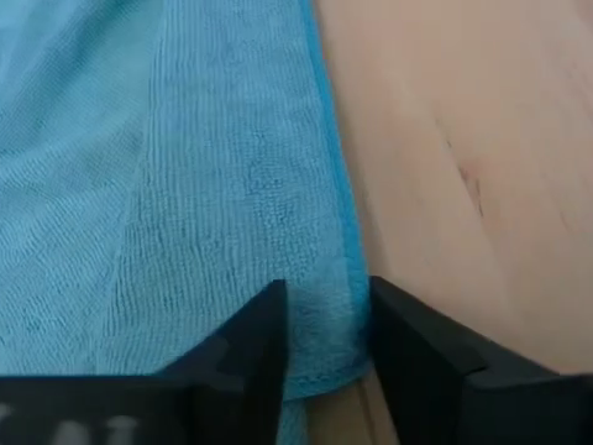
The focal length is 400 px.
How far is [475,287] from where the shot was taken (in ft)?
0.324

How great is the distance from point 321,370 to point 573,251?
6.7 cm

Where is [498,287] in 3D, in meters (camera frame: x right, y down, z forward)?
(0.049, 0.016, 0.097)

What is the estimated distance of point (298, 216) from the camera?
0.399ft

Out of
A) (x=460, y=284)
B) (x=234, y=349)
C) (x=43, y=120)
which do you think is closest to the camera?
(x=234, y=349)

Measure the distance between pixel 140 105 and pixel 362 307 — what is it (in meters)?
0.119

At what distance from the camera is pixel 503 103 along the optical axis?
11.0 centimetres

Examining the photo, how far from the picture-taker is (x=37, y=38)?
18.7cm

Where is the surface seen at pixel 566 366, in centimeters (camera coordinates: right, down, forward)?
(5.9, 3.1, 8.8)

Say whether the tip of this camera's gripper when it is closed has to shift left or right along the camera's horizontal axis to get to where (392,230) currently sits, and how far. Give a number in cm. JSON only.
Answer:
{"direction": "right", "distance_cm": 1.9}

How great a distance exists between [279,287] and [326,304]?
1.8 centimetres

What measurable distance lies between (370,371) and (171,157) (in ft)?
0.321

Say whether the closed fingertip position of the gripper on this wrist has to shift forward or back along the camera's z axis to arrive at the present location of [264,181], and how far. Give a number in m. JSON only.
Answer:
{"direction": "forward", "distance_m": 0.020}

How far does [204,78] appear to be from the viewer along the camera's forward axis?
0.493 ft

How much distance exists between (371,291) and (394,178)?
0.112 ft

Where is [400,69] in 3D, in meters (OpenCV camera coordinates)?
(0.032, -0.047, 0.125)

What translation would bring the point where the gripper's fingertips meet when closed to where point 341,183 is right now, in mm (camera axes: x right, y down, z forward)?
(6, -32, 11)

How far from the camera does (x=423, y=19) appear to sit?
12.7 centimetres

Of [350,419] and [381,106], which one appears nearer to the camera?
[350,419]

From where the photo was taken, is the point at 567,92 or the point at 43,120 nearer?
the point at 567,92

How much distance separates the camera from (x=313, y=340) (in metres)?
0.108

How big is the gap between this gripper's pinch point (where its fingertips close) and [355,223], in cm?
2.3

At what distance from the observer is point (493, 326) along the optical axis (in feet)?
0.311

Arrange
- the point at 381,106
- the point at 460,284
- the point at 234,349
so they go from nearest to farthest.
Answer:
the point at 234,349, the point at 460,284, the point at 381,106

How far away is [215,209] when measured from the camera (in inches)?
5.22

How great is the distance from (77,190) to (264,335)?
4.91 inches
